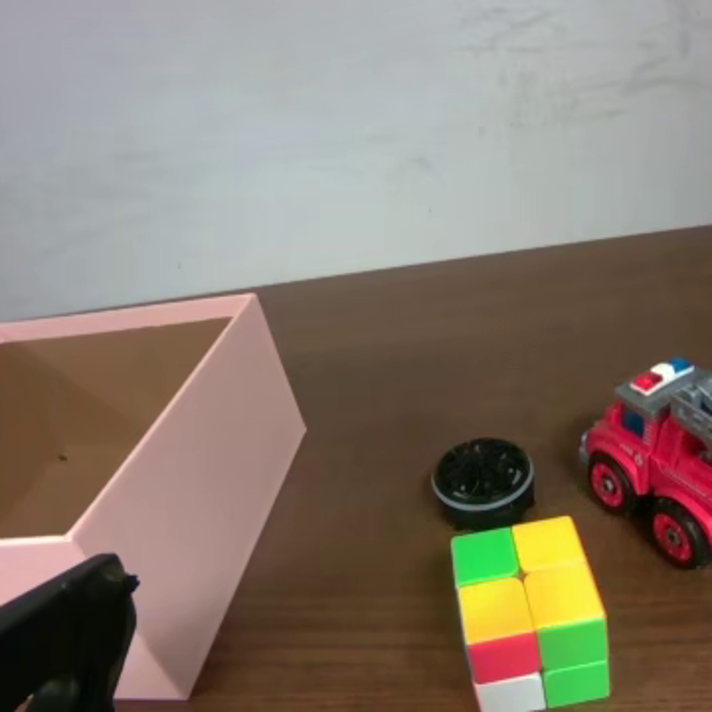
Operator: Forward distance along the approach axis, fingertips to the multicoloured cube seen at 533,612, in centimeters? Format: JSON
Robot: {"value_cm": 9.6}
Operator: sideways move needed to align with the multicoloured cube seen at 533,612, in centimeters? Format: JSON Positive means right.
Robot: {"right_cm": 3.2}
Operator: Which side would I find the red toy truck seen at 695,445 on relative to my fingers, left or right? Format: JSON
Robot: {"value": "right"}
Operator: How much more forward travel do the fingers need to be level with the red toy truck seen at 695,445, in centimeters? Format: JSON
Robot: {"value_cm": 16.3}
